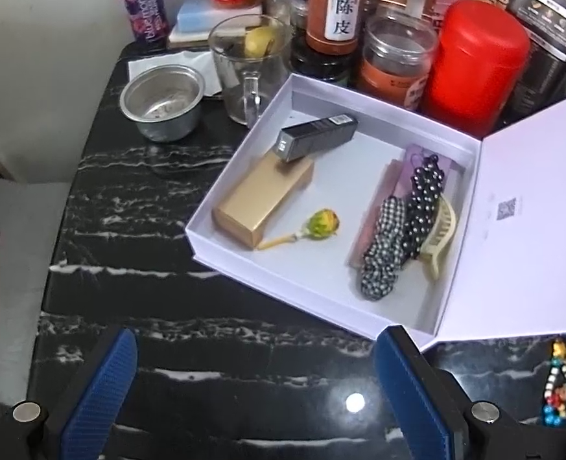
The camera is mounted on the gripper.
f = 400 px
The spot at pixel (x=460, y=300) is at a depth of 11.1 inches.
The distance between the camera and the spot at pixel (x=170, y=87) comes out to 18.0 inches.
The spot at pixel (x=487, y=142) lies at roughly 14.3 inches from the camera.
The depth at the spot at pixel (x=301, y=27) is 17.1 inches.
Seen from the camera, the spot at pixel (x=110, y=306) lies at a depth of 13.8 inches.
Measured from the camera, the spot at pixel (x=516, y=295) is 9.2 inches away.
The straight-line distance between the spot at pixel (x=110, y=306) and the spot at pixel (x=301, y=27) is 14.9 inches.
